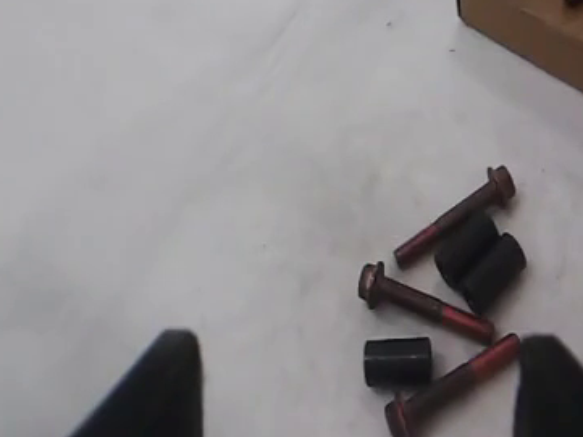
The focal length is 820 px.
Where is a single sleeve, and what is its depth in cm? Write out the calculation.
Position in the image: (398, 362)
Edges: (363, 365), (431, 362)
Size in pixels = √((431 − 363)² + (365 − 362)²) = 68 px
True size ≈ 3.1 cm
Distance = focal length × true size / size in pixels = 820 × 3.1 / 68 = 37.4 cm
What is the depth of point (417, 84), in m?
0.450
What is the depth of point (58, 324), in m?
0.417
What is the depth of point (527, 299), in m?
0.384
